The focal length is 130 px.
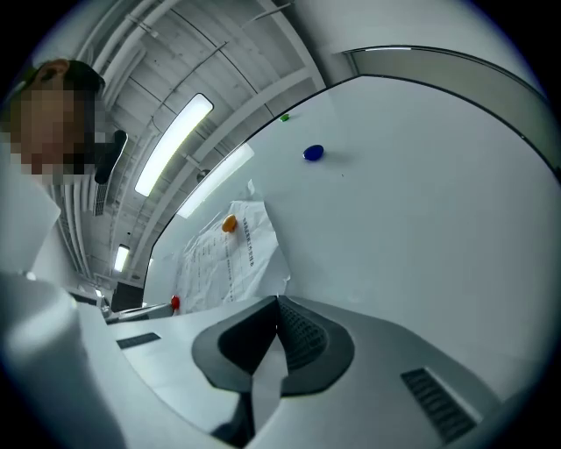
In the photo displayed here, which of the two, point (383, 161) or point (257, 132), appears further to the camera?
point (257, 132)

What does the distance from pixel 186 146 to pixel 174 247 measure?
1.459 metres

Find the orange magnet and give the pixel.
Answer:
(229, 224)

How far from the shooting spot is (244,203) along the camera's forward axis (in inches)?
7.75

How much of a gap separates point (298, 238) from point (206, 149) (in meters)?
1.661

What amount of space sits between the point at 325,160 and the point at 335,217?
0.283 ft

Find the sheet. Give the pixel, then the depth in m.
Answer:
(223, 254), 0.173 m

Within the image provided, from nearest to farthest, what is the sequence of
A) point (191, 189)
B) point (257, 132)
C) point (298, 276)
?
point (298, 276) → point (257, 132) → point (191, 189)

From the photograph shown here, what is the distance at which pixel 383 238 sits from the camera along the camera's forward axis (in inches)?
3.43

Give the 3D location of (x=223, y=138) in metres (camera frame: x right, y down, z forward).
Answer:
(-0.629, -0.973, 1.242)

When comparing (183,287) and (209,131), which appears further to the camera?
(209,131)

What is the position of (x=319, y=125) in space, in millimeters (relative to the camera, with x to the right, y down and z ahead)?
(72, -182, 202)

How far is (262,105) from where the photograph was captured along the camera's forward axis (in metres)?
1.142

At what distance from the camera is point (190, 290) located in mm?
184

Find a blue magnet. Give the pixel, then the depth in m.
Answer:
[314,152], 0.166 m

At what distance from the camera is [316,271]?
105 mm

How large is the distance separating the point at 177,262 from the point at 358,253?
0.354 metres

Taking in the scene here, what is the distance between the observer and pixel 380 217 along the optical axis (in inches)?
3.72

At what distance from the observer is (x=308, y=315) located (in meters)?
0.072

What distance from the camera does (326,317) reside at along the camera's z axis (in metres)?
0.068
